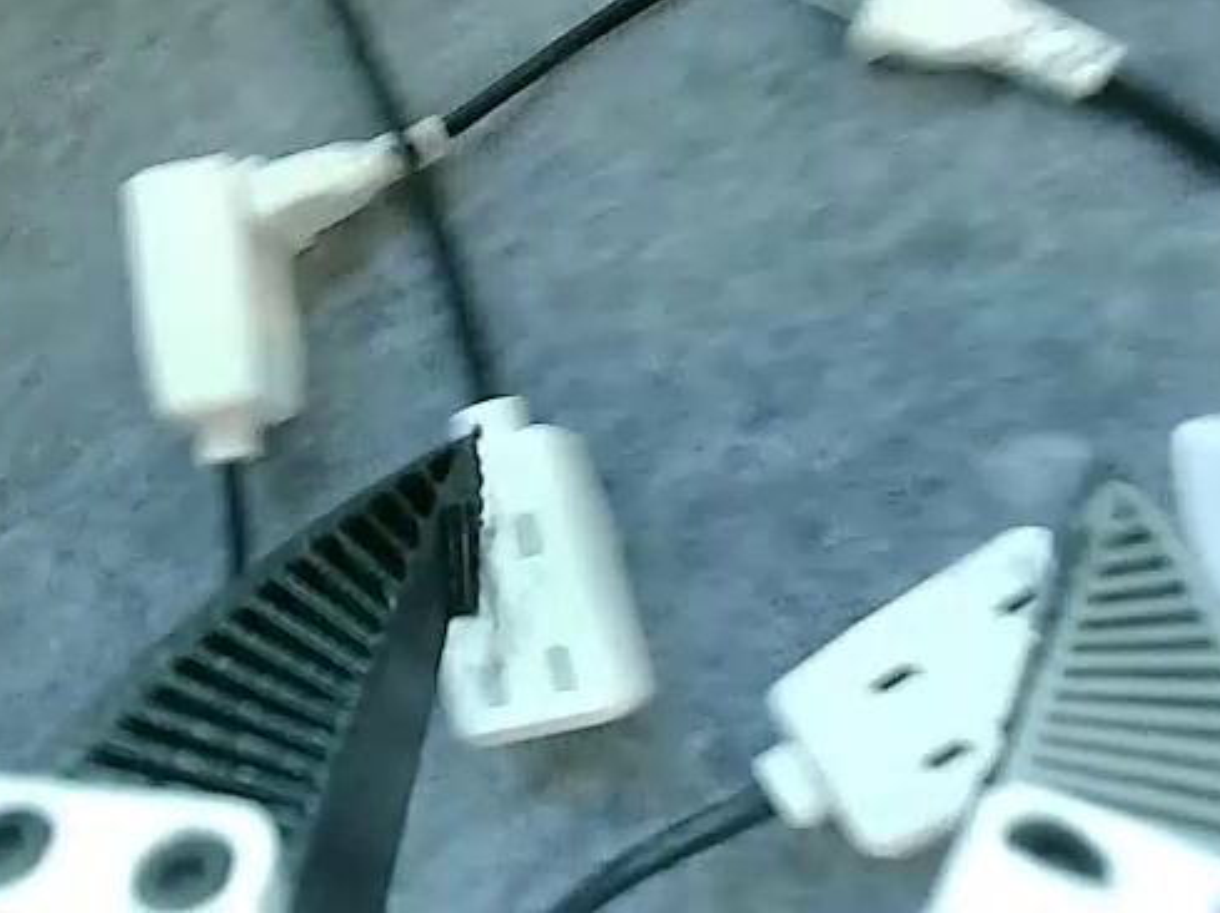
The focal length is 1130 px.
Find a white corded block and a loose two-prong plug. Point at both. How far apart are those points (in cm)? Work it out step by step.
White corded block: pixel (542, 579), depth ~ 20.2 cm
Loose two-prong plug: pixel (954, 1), depth ~ 21.6 cm
Difference in the image plane ~ 13.3 cm
Depth difference = 21.6 - 20.2 = 1.4 cm
Distance = sqrt(difference in the image plane**2 + depth difference**2) = sqrt(13.3**2 + 1.4**2) = 13.4 cm
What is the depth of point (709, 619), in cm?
20.5
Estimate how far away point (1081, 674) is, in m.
0.089
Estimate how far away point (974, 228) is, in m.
0.210
